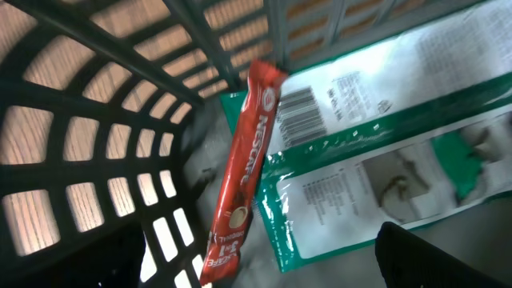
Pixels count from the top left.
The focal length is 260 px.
With pixel x growing to the right, is the x of the package at (390, 151) minus the x of the barcode at (299, 117) positive or negative?
=> positive
If you scanned the image starting at its right edge, which would you reach last, the barcode at (299, 117) or the package at (390, 151)?
=> the barcode
